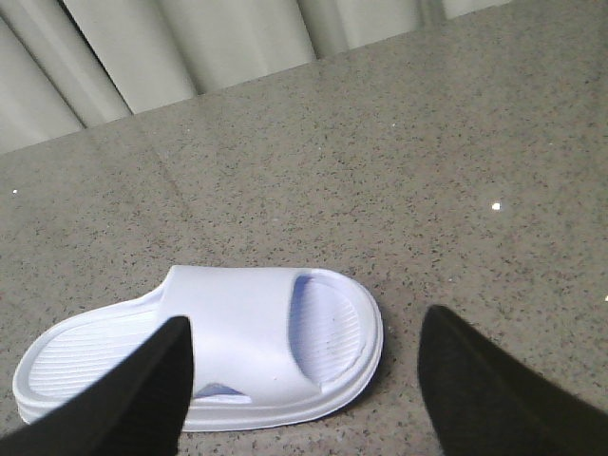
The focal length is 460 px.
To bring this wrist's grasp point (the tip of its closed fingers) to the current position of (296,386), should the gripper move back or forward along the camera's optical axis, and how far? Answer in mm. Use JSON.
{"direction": "forward", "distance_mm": 120}

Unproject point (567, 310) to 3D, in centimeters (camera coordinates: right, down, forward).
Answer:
(14.3, 5.1, 25.8)

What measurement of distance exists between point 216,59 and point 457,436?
599 millimetres

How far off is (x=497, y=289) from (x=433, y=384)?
19.4 cm

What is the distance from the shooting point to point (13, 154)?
66.6 cm

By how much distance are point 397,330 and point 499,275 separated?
0.07 metres

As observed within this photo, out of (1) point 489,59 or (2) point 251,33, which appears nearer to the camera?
(1) point 489,59

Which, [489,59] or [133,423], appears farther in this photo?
[489,59]

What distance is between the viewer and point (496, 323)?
264 mm

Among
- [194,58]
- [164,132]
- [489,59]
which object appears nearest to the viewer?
[489,59]

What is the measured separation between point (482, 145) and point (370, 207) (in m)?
0.11

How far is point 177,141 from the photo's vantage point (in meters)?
0.55

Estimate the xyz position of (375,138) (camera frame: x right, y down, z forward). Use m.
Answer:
(0.063, -0.074, 0.433)

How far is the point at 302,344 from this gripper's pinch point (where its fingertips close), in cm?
15.2

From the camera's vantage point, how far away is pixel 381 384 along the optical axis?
0.26 metres

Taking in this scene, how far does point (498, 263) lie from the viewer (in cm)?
29.3

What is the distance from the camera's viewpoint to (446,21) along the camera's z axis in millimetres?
571

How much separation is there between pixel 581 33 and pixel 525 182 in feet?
0.75

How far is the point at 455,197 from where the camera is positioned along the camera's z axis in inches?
13.66

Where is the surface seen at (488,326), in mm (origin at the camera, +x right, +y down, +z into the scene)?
(102, 61, 264)

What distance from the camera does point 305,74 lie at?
58.0 centimetres

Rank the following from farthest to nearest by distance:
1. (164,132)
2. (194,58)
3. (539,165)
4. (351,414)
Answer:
(194,58), (164,132), (539,165), (351,414)

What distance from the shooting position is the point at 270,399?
0.24 m

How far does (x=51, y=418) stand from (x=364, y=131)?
40.3 centimetres

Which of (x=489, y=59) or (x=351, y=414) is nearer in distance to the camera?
(x=351, y=414)

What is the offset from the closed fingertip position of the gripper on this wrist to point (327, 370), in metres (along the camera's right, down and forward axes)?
(0.010, 0.049, 0.131)

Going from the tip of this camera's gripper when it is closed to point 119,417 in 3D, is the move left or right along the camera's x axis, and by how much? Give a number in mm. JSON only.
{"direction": "left", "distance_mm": 30}
